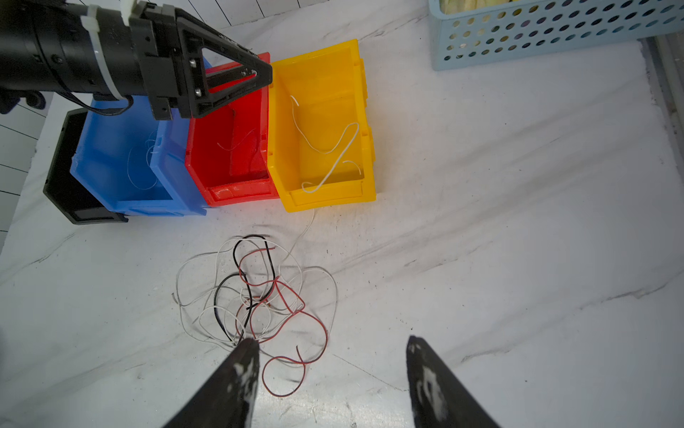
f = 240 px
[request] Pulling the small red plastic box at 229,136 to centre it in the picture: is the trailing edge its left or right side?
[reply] left
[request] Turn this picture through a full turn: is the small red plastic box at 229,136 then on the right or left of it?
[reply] left
